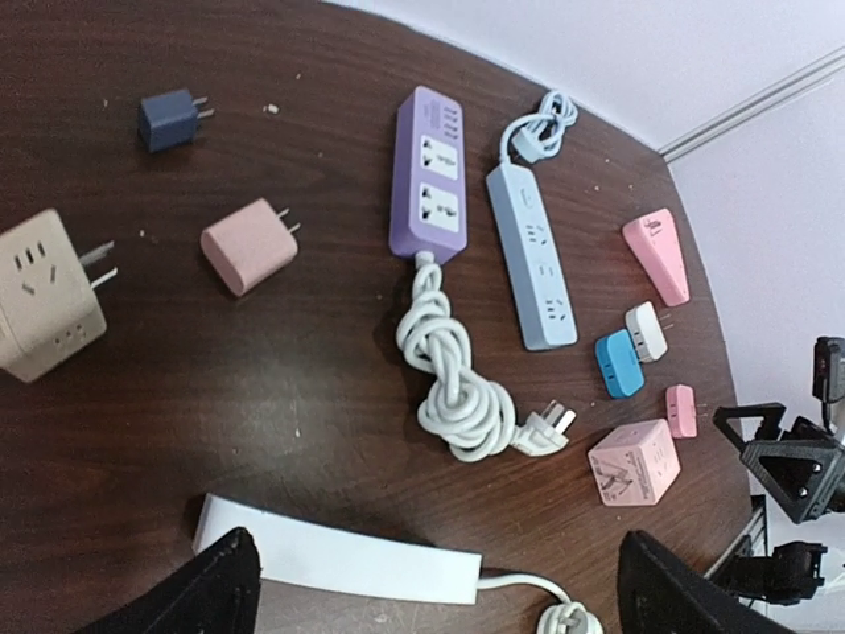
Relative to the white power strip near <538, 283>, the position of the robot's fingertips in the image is lower.
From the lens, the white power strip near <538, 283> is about 14.3 inches away.
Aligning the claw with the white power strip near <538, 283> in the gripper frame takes 3.2 inches to the right and 1.1 inches down.
